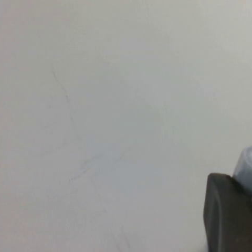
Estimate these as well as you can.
What's the camera depth reading for the spot at pixel (225, 234) (centimeters)? Round it.
7
At what distance from the camera does the spot at pixel (222, 193) appear (centimeters)? Round it.
10
How far is the spot at pixel (214, 203) from where the picture was taken (centimeters)? Round it.
10
